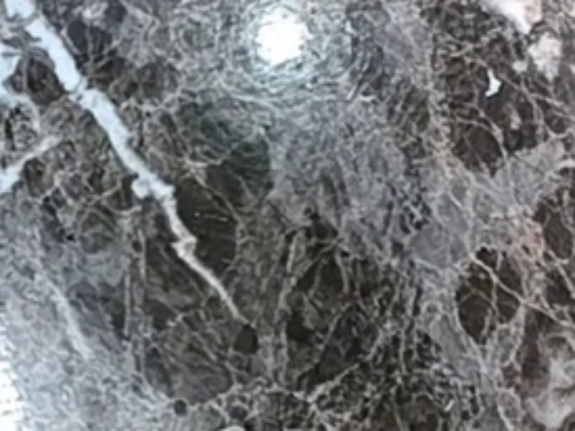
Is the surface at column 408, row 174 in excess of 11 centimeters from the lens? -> yes
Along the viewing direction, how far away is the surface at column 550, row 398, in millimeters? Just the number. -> 146
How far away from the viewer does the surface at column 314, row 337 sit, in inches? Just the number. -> 6.0
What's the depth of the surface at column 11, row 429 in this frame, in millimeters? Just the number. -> 153
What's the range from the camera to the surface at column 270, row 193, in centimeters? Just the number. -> 15.9
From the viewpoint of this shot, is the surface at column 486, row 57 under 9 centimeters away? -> no
